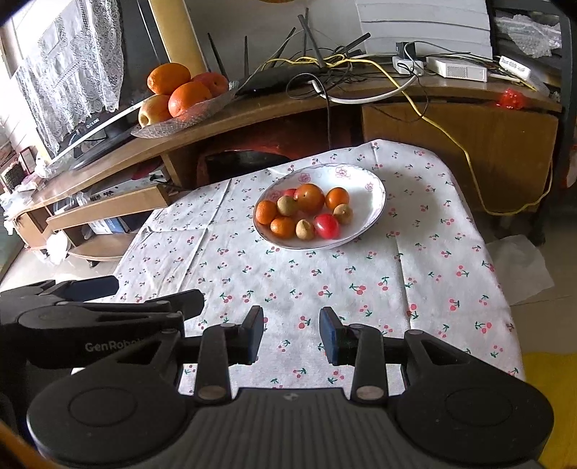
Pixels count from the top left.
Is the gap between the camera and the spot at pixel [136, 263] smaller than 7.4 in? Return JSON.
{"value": false}
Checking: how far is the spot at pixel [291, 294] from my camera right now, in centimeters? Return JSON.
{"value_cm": 29.8}
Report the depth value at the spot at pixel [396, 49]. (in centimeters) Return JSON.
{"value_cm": 48.1}
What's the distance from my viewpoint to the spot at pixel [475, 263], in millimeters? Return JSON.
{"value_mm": 245}
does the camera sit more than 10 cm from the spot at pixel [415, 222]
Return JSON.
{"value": true}
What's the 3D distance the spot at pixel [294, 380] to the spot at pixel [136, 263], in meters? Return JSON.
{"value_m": 0.344}
